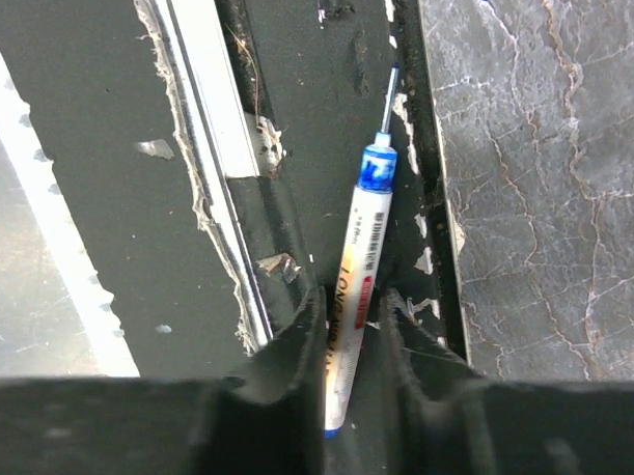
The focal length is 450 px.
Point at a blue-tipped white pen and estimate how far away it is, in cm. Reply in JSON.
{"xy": [373, 192], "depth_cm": 12.8}
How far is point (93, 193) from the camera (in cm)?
14.3
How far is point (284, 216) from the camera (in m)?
0.142
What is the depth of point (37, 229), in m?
0.149
